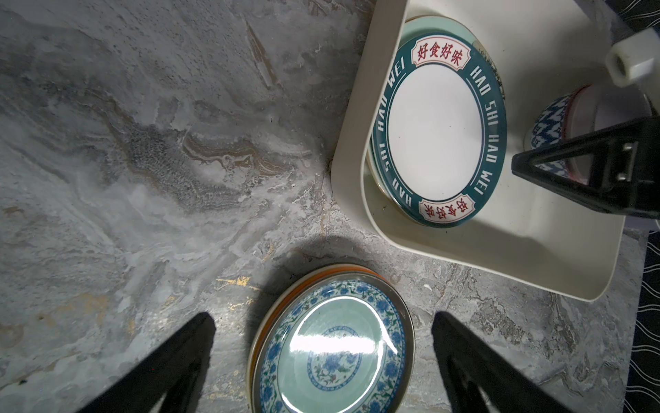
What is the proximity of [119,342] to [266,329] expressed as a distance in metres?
0.11

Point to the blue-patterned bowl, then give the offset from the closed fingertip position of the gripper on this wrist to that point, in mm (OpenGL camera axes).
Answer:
(550, 121), offset (269, 131, -180)

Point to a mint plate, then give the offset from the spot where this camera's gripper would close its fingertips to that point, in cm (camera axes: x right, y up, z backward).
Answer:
(446, 25), offset (12.4, 21.0, -13.9)

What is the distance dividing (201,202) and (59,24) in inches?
5.41

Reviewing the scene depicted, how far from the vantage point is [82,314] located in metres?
0.16

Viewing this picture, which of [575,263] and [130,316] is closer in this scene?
[130,316]

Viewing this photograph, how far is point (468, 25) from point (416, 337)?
1.122 ft

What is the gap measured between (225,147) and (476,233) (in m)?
0.31

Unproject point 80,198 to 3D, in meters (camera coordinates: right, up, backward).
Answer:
(-0.168, -0.003, -0.158)

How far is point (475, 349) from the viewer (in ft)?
0.23

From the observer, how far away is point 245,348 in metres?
0.20

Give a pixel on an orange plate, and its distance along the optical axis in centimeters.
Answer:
(321, 270), 20.0 centimeters

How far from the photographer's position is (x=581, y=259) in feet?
0.95

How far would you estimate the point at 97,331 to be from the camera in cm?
16.5

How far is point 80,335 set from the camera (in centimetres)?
16.2

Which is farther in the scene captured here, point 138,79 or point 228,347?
point 228,347

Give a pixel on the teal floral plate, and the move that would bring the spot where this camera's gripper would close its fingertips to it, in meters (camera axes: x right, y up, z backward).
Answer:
[335, 353], offset (0.010, -0.078, -0.106)

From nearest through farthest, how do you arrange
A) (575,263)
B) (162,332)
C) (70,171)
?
(70,171), (162,332), (575,263)

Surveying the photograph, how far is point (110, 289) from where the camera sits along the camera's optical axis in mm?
167

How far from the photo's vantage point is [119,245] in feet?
0.55

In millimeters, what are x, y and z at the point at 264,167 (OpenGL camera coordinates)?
(-53, 22, -201)
